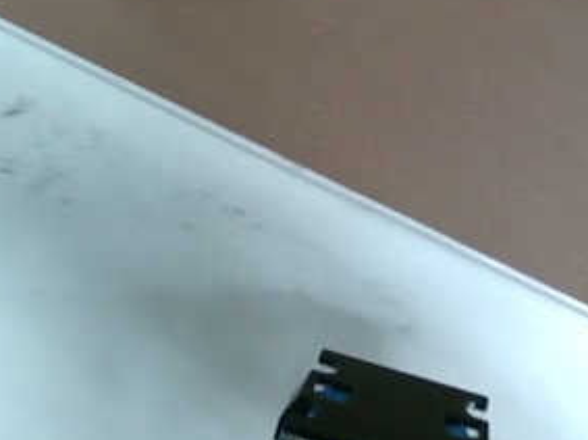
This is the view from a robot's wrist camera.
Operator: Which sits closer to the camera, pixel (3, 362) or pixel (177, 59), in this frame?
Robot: pixel (3, 362)
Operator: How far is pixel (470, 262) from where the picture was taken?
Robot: about 28.8cm
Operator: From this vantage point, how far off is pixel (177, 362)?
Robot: about 27.1cm
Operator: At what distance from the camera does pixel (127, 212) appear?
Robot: about 26.9cm
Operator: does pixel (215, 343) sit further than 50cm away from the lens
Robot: no
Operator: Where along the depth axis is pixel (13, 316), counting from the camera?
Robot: about 27.2cm
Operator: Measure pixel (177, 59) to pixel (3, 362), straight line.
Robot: about 14.6cm
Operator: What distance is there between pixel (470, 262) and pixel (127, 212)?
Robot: about 11.9cm
